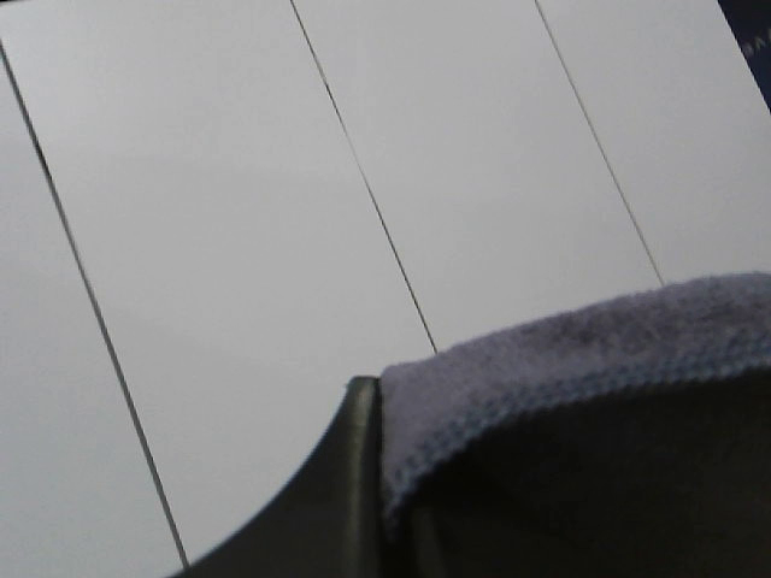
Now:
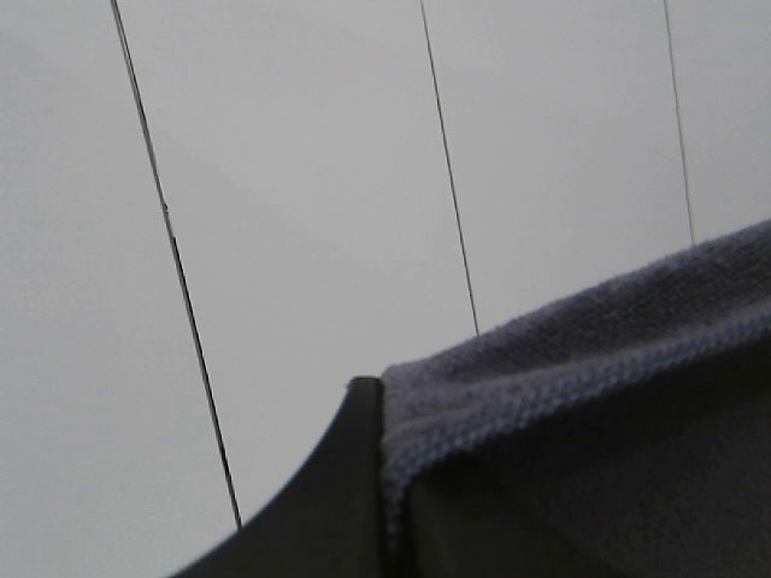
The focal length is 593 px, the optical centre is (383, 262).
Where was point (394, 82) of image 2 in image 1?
[322, 212]
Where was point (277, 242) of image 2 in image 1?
[232, 392]
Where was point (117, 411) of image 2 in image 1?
out of view
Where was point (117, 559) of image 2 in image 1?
out of view
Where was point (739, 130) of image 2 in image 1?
[670, 192]
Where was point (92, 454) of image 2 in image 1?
out of view
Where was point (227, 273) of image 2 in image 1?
[183, 437]
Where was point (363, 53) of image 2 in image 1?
[286, 192]
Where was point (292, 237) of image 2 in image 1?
[247, 384]
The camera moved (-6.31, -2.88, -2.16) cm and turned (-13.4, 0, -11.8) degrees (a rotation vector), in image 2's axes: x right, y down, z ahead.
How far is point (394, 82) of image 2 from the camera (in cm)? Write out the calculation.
In image 1: (322, 212)
Lens distortion: small
Without the rotation = (322, 212) rotated by (13.4, 0, 11.8) degrees = (346, 55)
Disparity in x = 346 - 394 = -48 px
Pixels from centre = 346 - 383 = -37 px
Depth = (focal length × move right - pixels from centre × move ahead) / disparity = (593 × (-6.31) - (-37) × (-2.16)) / (-48) = (-3741.83 - 79.92) / (-48) = -3821.75 / (-48) = 79.6 cm
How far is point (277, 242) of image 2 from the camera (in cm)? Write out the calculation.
In image 1: (232, 392)
Lens distortion: small
Without the rotation = (232, 392) rotated by (13.4, 0, 11.8) degrees = (226, 219)
Disparity in x = 226 - 277 = -51 px
Pixels from centre = 226 - 383 = -157 px
Depth = (focal length × move right - pixels from centre × move ahead) / disparity = (593 × (-6.31) - (-157) × (-2.16)) / (-51) = (-3741.83 - 339.12) / (-51) = -4080.95 / (-51) = 80.0 cm
